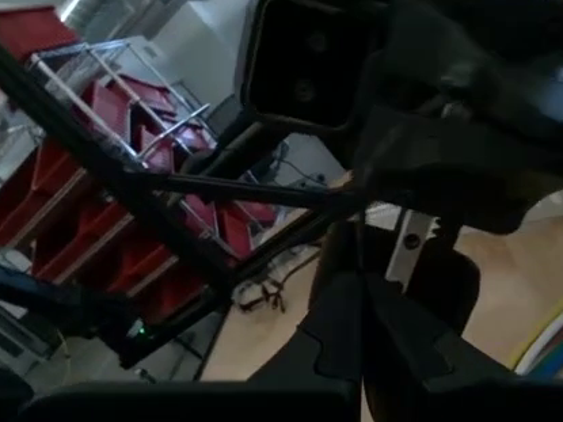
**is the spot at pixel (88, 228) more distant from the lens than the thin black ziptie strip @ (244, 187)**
Yes.

